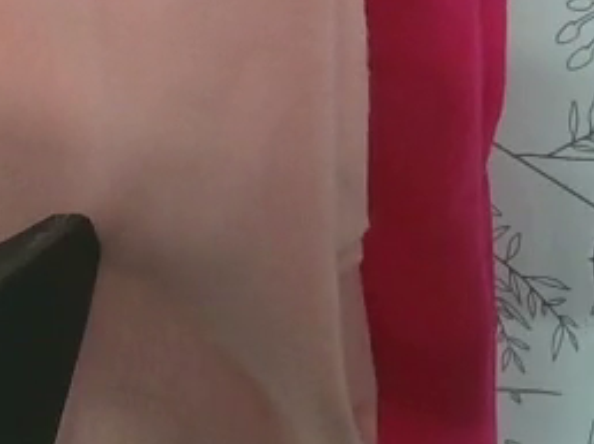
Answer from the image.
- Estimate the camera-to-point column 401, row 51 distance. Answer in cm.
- 14.3 centimetres
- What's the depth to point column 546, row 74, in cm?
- 17.3 centimetres
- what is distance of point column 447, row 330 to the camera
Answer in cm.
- 16.0 centimetres
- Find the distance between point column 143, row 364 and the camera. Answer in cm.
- 16.0 centimetres
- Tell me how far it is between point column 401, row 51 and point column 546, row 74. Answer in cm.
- 4.4 centimetres
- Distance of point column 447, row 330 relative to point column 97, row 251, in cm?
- 6.2 centimetres
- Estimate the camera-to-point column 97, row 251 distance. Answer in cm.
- 15.8 centimetres
